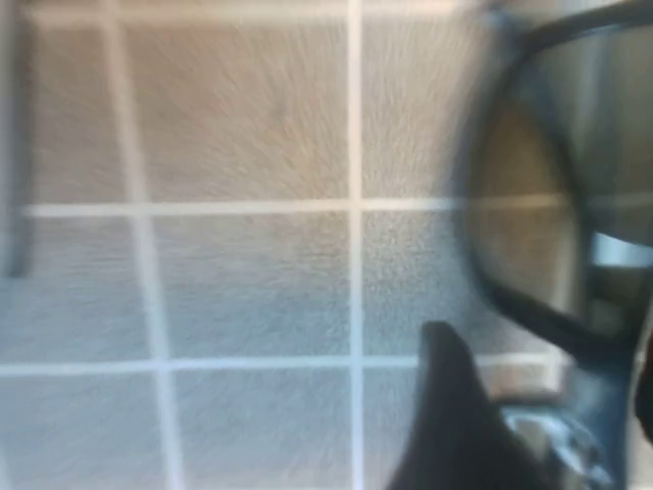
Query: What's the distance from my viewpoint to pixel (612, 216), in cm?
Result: 14.6 cm
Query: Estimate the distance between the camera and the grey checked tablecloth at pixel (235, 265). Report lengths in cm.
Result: 15.1 cm
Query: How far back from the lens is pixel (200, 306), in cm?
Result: 15.4 cm
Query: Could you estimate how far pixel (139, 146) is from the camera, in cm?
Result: 14.0 cm
